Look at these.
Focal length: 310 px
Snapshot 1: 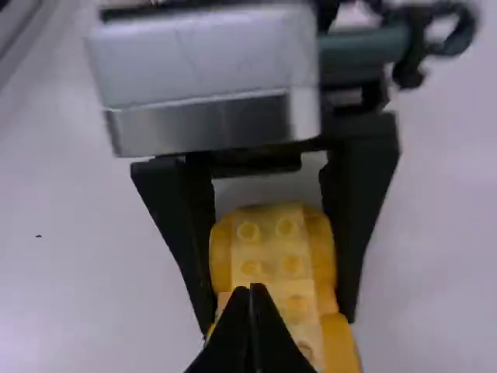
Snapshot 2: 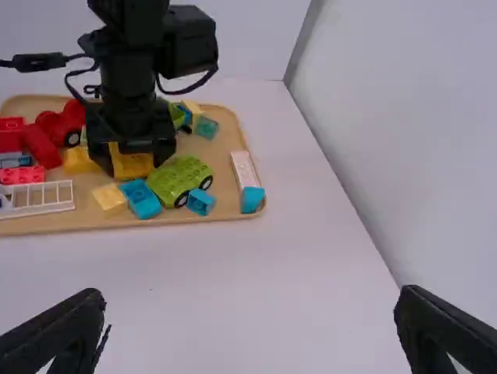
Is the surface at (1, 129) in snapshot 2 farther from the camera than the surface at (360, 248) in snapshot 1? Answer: yes
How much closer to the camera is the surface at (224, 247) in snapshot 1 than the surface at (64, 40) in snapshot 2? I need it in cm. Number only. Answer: 44.7
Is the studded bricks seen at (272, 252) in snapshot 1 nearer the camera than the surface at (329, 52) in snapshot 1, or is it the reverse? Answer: surface at (329, 52) in snapshot 1
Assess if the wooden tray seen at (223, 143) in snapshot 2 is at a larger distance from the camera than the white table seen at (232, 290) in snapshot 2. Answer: yes
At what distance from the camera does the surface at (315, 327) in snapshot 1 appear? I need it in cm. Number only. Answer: 10.6
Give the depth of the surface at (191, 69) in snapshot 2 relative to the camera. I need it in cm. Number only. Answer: 34.8
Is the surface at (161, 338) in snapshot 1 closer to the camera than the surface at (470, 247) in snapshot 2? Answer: yes
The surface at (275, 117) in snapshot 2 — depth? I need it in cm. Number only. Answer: 66.4
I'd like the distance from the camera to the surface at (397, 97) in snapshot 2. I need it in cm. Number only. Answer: 47.9
